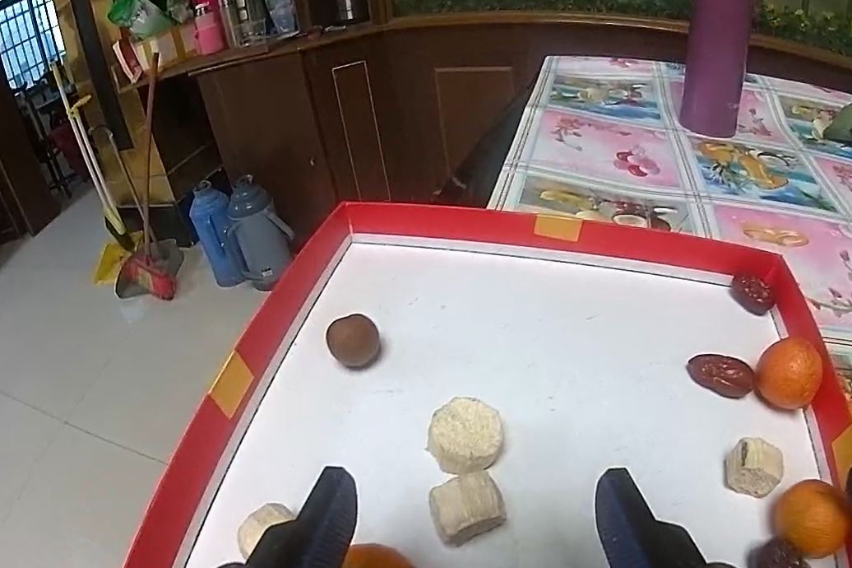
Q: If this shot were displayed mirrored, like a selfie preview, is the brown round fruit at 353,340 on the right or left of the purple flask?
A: right
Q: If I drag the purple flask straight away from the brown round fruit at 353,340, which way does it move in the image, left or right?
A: right
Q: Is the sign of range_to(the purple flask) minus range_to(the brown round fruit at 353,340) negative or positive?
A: positive
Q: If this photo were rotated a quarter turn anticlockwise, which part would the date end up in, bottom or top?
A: top
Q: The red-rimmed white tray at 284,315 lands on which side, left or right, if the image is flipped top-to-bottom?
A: left
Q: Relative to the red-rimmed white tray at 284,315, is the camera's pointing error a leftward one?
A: no
